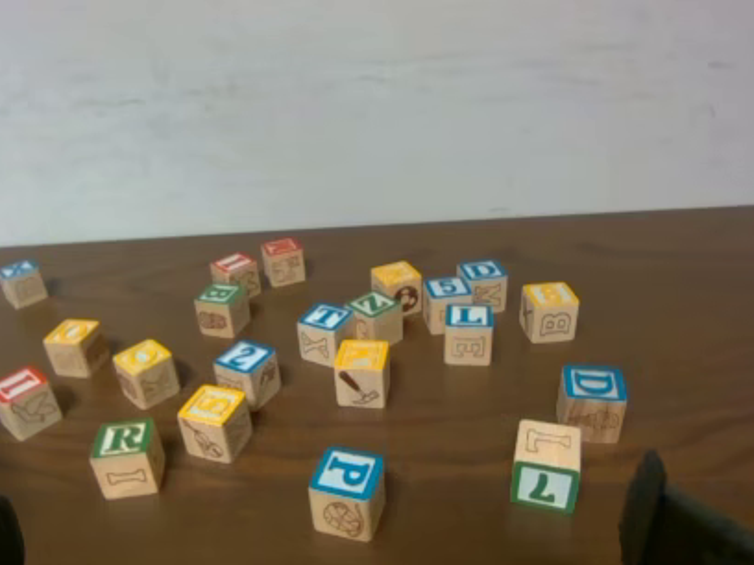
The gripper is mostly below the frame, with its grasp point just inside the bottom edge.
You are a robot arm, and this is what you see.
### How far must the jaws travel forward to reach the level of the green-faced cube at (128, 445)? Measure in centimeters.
About 19.0 centimeters

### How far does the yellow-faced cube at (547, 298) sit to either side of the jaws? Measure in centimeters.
Right 15.3 centimeters

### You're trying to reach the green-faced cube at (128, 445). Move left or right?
Left

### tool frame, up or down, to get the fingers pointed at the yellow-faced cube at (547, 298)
Down

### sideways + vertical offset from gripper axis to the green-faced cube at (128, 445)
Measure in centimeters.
Left 10.1 centimeters, down 11.6 centimeters

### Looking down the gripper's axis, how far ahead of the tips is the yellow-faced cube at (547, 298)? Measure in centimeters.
About 30.6 centimeters

